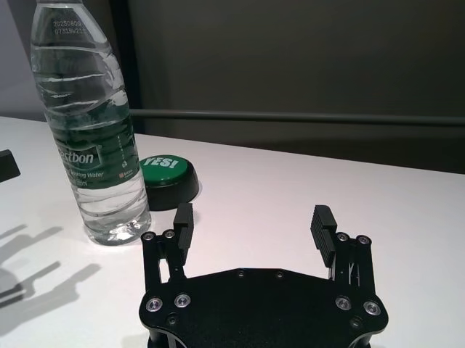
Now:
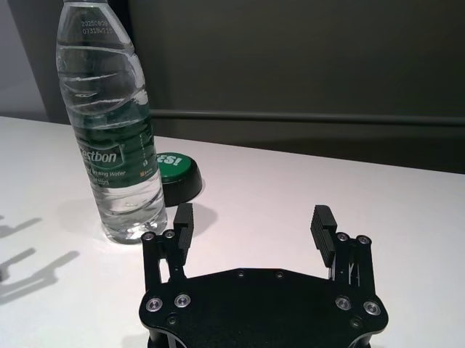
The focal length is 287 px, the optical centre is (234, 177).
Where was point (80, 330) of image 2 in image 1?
[57, 333]
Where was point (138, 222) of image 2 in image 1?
[121, 223]
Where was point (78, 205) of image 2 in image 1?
[62, 207]
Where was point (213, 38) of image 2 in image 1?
[204, 38]
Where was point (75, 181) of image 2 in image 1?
[60, 183]
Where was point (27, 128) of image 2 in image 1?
[14, 130]
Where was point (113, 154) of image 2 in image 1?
[90, 155]
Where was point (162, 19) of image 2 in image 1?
[152, 20]
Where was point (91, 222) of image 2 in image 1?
[74, 224]
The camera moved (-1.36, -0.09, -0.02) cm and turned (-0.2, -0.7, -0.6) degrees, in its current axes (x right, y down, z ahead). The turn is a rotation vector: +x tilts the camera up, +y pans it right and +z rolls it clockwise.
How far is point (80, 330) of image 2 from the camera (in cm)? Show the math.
Same point in image 1: (57, 333)
Lens distortion: small
With the camera's turn undone = (57, 333) rotated by (0.2, 0.7, 0.6) degrees = (61, 329)
Disparity in x = 61 - 80 = -19 px
Pixels from centre = 61 - 234 = -173 px
Depth = (focal length * move right - pixels from centre * move ahead) / disparity = (287 * (-1.36) - (-173) * (-0.02)) / (-19) = (-390.32 - 3.46) / (-19) = -393.78 / (-19) = 20.7 cm
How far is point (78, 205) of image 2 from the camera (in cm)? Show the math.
Same point in image 1: (62, 207)
Lens distortion: small
With the camera's turn undone = (62, 207) rotated by (0.2, 0.7, 0.6) degrees = (66, 204)
Disparity in x = 66 - 78 = -12 px
Pixels from centre = 66 - 234 = -168 px
Depth = (focal length * move right - pixels from centre * move ahead) / disparity = (287 * (-1.36) - (-168) * (-0.02)) / (-12) = (-390.32 - 3.36) / (-12) = -393.68 / (-12) = 32.8 cm
